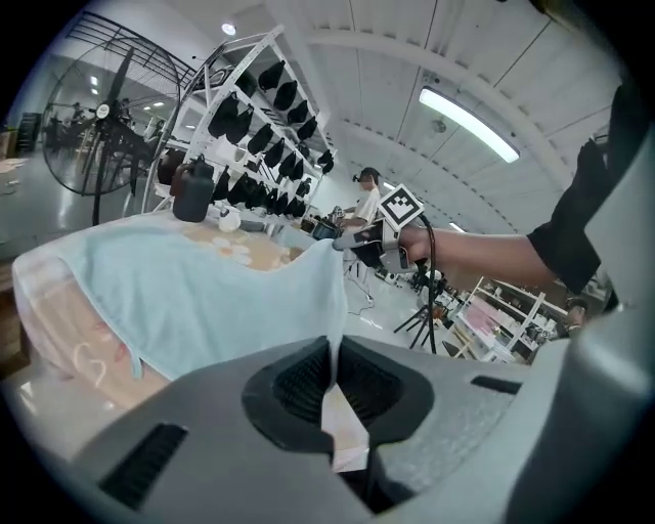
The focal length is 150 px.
**distance from camera to point (x=357, y=219)? A rough figure will do.**
1.6 meters.

**Need the farther of point (x=335, y=120) and point (x=190, y=220) from the camera.**
Point (x=335, y=120).

**Now find how far point (x=368, y=229) is from point (x=357, y=219). A rough figure will do.**
1.3 meters.

**what is distance of point (x=368, y=229) to the camera
A rough figure will do.**
0.3 meters.

**Which one is more in the foreground, point (x=267, y=200) or point (x=349, y=119)?**
Point (x=267, y=200).

**Range to point (x=409, y=319)? A rough figure will do.**
1.9 meters.

